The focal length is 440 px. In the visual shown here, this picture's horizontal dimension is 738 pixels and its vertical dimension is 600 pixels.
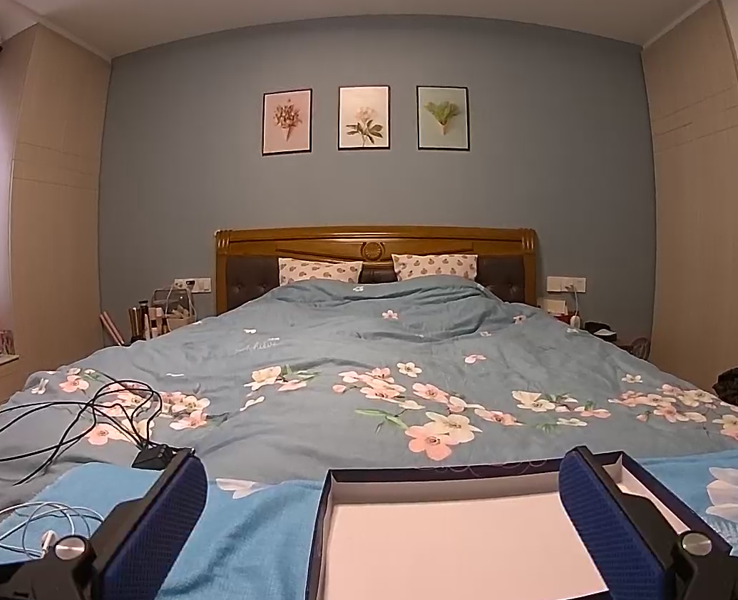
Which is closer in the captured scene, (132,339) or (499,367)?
(499,367)

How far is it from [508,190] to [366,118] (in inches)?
35.33

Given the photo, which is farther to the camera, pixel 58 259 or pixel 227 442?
pixel 58 259

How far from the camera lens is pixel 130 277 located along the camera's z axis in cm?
254.8

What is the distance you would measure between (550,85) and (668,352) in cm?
175.2

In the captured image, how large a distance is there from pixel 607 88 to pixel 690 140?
0.661 meters

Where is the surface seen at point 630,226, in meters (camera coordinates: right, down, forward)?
(1.588, -0.474, 2.319)

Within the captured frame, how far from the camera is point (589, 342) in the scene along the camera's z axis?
1.352 meters

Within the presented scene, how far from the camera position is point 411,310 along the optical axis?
1.889 m

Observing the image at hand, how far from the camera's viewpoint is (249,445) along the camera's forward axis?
0.591m

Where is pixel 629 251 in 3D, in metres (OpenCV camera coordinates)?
(1.586, -0.320, 2.337)

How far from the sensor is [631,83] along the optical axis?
2.216 meters

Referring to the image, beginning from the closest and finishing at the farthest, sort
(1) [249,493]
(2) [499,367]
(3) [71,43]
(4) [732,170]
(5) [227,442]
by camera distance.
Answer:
1. (1) [249,493]
2. (5) [227,442]
3. (2) [499,367]
4. (4) [732,170]
5. (3) [71,43]

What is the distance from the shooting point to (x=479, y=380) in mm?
1040

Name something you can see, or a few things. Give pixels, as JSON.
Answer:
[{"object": "white cable", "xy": [48, 542]}]

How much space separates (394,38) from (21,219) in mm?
2358

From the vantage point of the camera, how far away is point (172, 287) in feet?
8.241

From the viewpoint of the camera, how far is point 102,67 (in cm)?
229.3
